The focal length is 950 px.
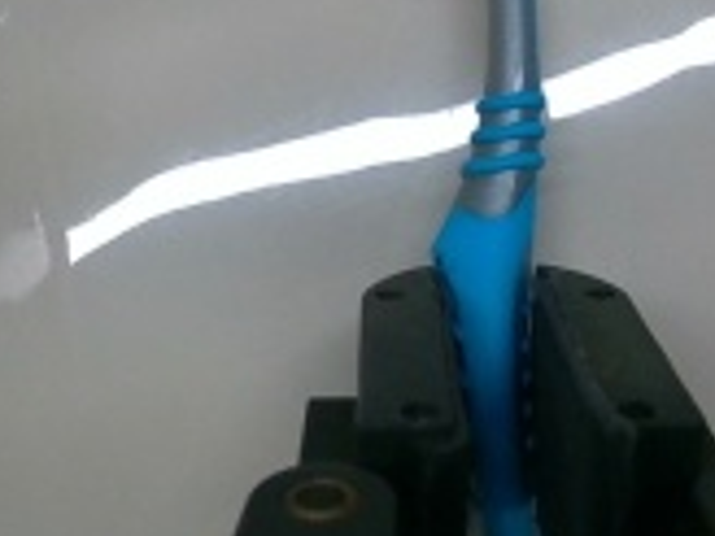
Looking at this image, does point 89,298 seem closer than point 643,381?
No

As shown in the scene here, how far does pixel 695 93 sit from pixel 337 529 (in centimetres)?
7.6

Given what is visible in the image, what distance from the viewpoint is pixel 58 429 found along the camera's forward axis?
0.418 ft

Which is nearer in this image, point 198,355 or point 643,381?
point 643,381

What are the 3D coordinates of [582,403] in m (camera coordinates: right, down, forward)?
(0.018, 0.011, 0.075)

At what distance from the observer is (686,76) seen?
11.5 centimetres

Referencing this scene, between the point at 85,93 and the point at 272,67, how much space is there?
2.6 centimetres

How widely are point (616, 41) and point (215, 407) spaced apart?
68mm

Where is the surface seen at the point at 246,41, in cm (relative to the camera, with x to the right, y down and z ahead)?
(-1.4, -2.9, 12.4)

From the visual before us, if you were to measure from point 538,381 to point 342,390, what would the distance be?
0.113 ft

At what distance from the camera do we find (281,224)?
4.79 inches

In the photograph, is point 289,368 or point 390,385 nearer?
point 390,385

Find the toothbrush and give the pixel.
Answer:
[499, 228]

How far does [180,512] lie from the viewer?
12.3 cm

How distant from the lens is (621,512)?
70mm

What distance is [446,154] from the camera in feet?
0.39

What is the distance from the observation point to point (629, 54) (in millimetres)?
116

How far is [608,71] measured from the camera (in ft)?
0.38
